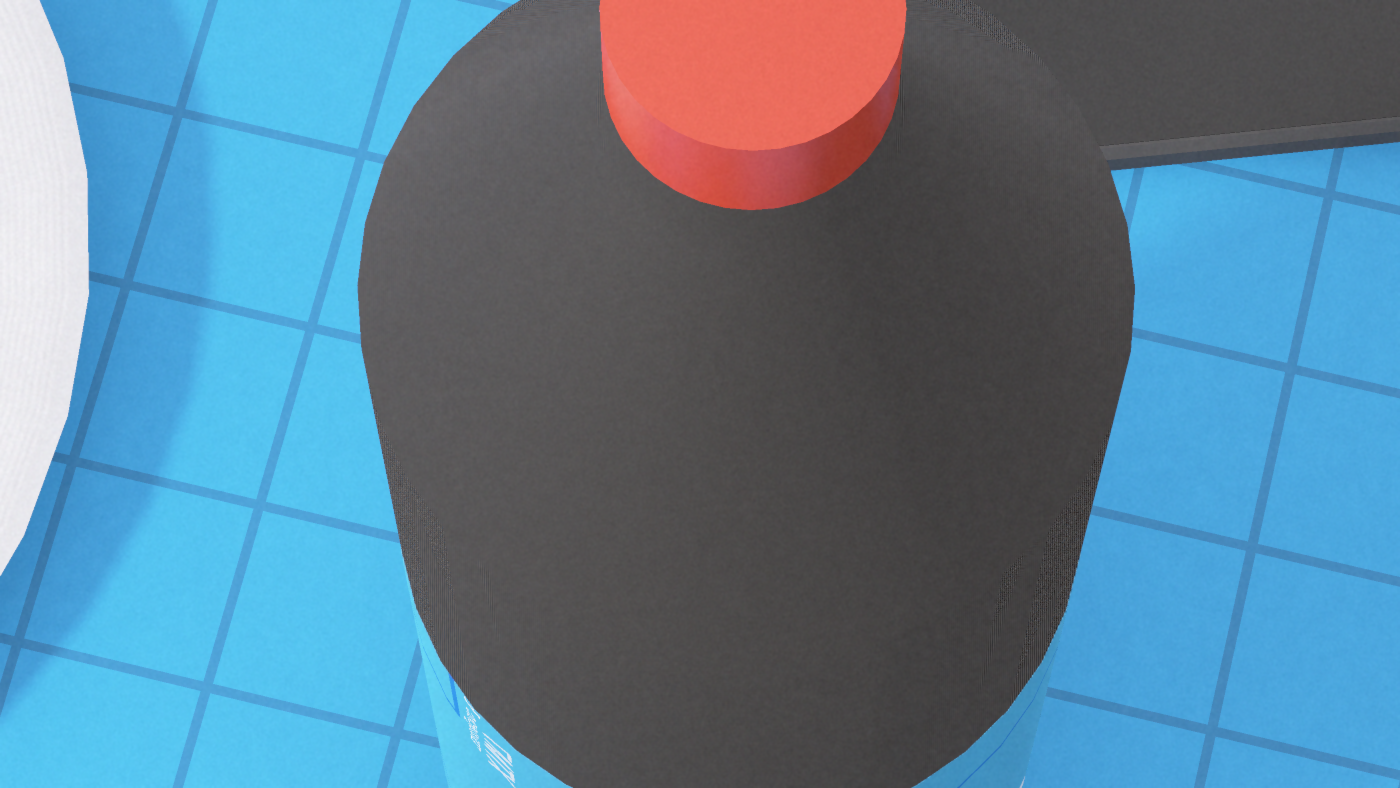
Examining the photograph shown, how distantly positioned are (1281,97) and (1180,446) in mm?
61

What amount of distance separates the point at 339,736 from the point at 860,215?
295 millimetres

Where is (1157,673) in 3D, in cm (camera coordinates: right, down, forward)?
(7.3, 4.5, 77.3)

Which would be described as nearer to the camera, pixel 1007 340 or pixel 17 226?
pixel 1007 340

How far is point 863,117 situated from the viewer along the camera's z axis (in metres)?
0.47

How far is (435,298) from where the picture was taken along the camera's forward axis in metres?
0.53

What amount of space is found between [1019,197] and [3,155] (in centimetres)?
30.1

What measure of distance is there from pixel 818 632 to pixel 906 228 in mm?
54

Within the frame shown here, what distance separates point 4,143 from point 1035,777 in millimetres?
195

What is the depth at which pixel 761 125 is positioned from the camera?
1.538ft

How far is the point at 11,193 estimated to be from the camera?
78.1 centimetres

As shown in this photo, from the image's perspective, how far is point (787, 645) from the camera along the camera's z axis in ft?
1.74

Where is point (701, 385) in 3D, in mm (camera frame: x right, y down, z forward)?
(0, -1, 505)

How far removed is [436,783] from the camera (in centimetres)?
76.7

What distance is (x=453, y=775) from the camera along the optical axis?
68.4 cm

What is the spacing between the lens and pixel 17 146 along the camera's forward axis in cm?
78.2

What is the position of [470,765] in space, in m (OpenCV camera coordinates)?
(-0.031, 0.050, 0.650)

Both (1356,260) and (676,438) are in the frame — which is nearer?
(676,438)

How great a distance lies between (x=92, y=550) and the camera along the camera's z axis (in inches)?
30.71

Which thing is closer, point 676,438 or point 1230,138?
point 676,438

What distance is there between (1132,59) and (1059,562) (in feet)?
0.81
